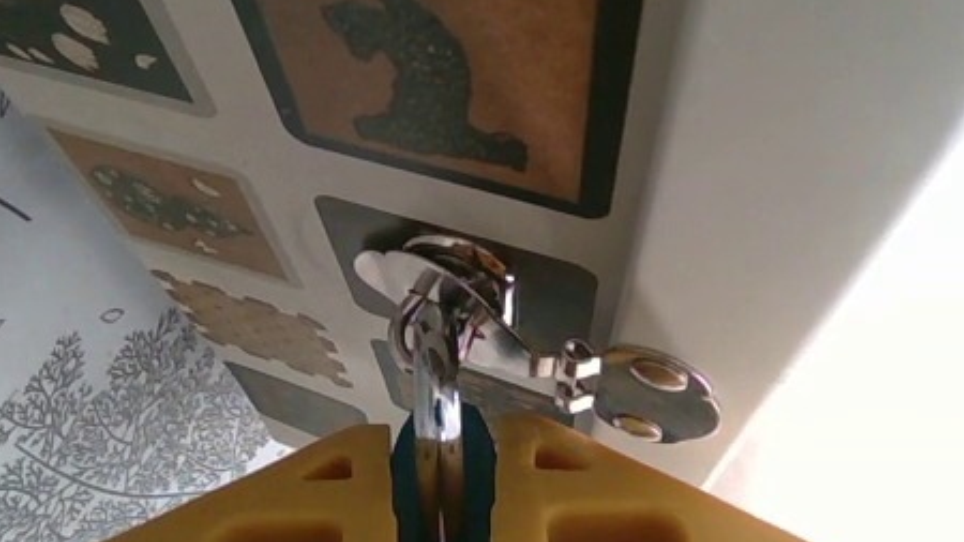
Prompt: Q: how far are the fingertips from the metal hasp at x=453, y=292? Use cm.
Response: 2.4

